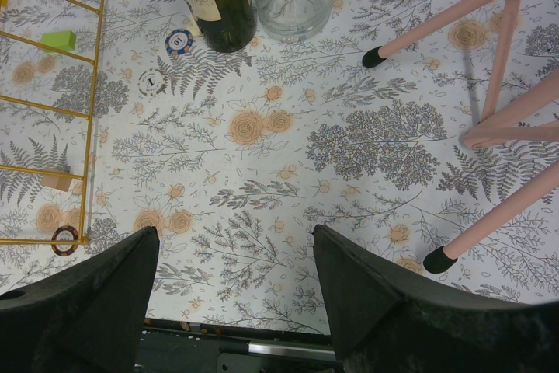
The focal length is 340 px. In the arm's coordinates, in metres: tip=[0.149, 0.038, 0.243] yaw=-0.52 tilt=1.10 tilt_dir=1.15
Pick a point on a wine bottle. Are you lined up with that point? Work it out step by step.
Wine bottle: pixel (225, 19)
Going straight down, the gripper lands at: (280, 251)
Offset right in the picture ≈ -0.049 m
Offset up in the picture ≈ 0.261 m
Picture right, in the arm's axes = (cos(yaw), sin(yaw)) = (cos(-0.52), sin(-0.52)) = (0.868, -0.497)
Picture up, in the arm's axes = (-sin(yaw), cos(yaw)) = (0.497, 0.868)
Move = offset right × picture right + offset up × picture up = -0.049 × (0.868, -0.497) + 0.261 × (0.497, 0.868) = (0.087, 0.251) m
New position = tip + move = (0.149, 0.038) + (0.087, 0.251) = (0.236, 0.289) m
Length of the move = √(0.087² + 0.251²) = 0.266 m
Lined up (within 0.02 m)? 0.266 ≥ 0.02, so no
